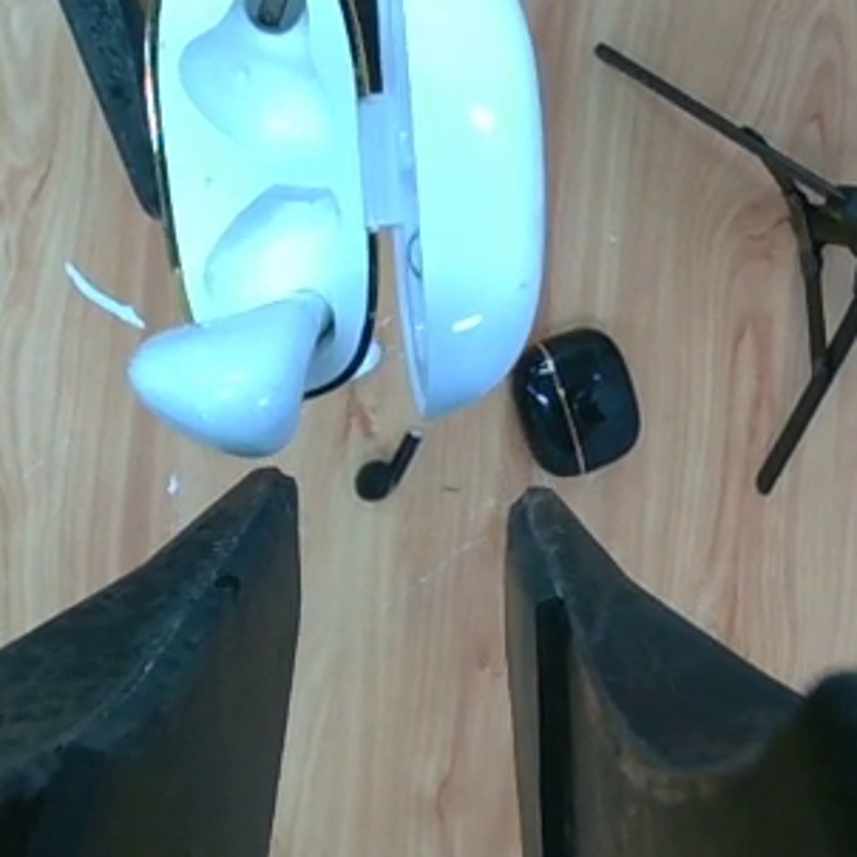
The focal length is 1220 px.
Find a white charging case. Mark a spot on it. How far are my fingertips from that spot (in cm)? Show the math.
Where the fingertips would meet: pixel (398, 504), depth ≈ 14.9 cm
White charging case: pixel (313, 163), depth ≈ 13.2 cm
Forward = object depth - fingertip depth = 13.2 - 14.9 = -1.7 cm
Right of the fingertips ≈ -0.9 cm
Down from the fingertips ≈ -3.9 cm
Total distance = √(forward² + right² + down²) = √((-1.7)² + (-0.9)² + (-3.9)²) = 4.3 cm
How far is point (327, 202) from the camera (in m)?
0.134
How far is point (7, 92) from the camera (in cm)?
40.5
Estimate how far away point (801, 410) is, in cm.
46.8
